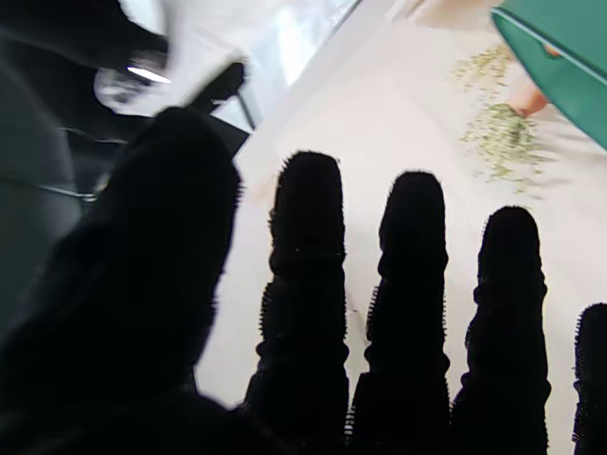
### How much distance separates the camera from the point at 4,26? No need to be exact.
0.19 m

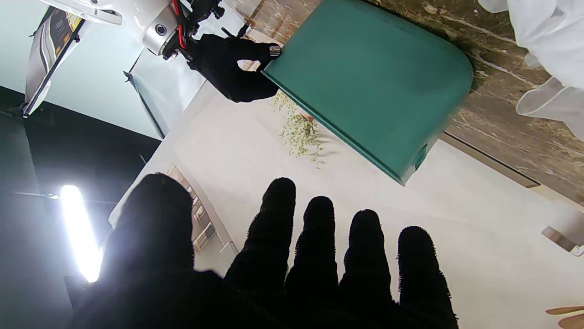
### How much distance separates the camera from the point at 539,289? No need to be exact.
0.43 m

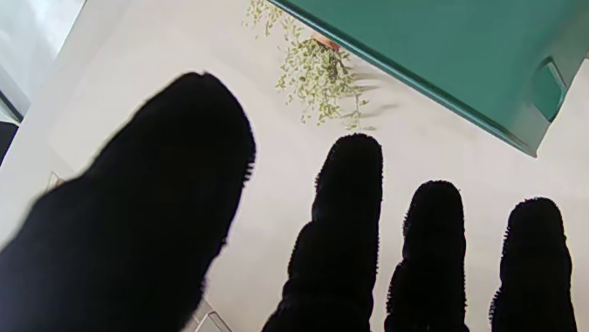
### How much distance separates the camera from the point at 397,143? No need to be exact.
0.69 m

